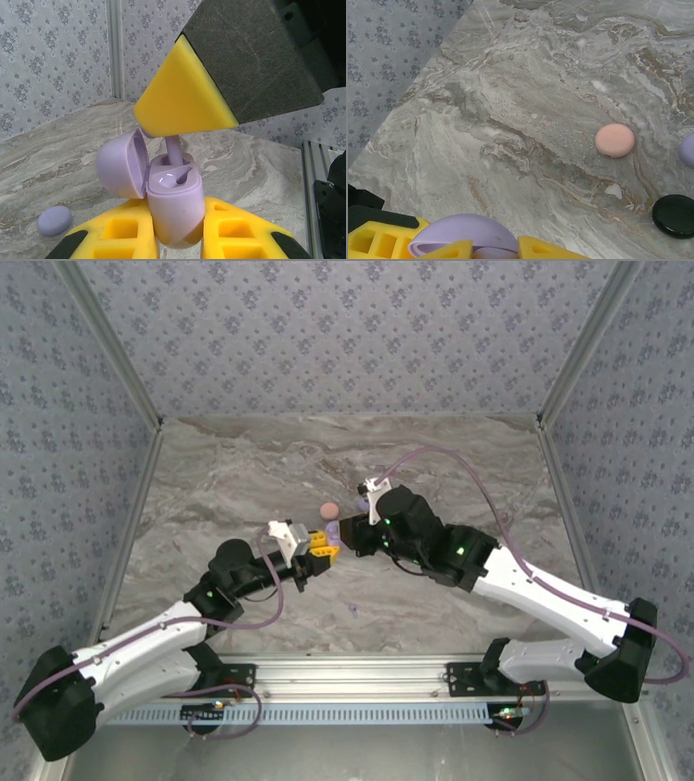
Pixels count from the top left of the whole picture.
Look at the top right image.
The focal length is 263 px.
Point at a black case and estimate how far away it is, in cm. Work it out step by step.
Location: (677, 215)
Edges: (668, 235), (689, 197)
Span in pixels = √((689 - 668)² + (235 - 197)²) = 43 px
Real span ≈ 4.8 cm
Depth = focal length · real span / span in pixels = 263 · 4.8 / 43 = 29.4 cm
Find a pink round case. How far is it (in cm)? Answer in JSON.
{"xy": [614, 140], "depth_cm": 35.3}
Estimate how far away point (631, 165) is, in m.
0.347
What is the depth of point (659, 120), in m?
0.358
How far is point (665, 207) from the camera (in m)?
0.293
